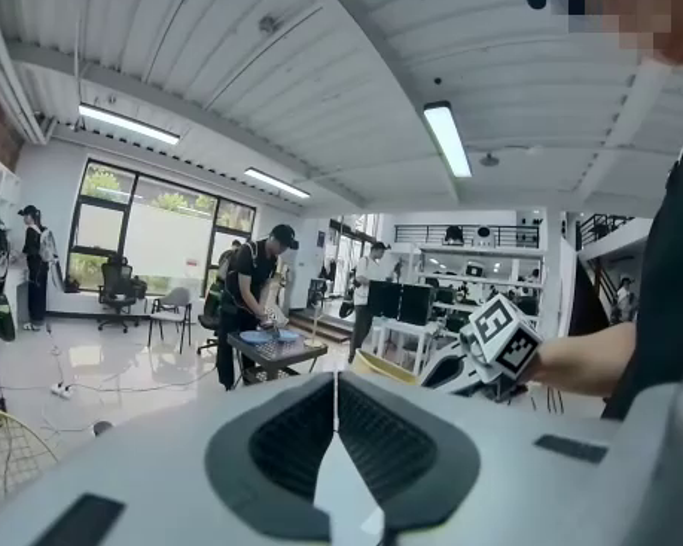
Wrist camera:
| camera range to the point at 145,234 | 3127 millimeters |
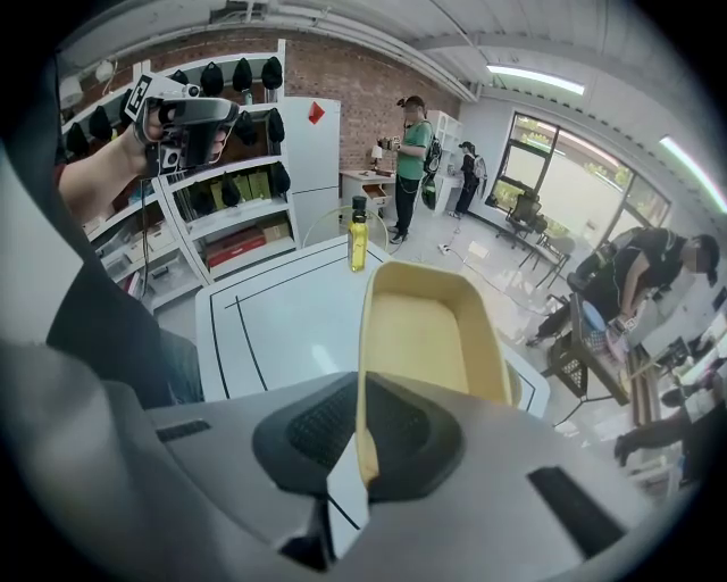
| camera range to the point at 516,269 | 2044 millimeters |
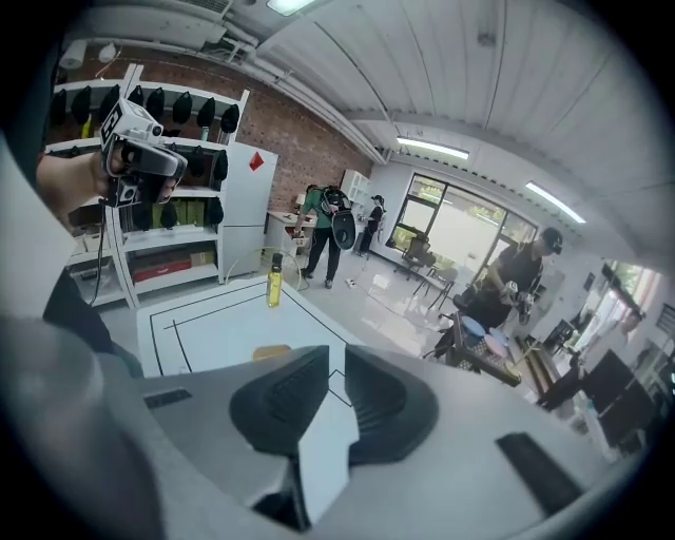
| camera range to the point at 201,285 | 1489 millimeters |
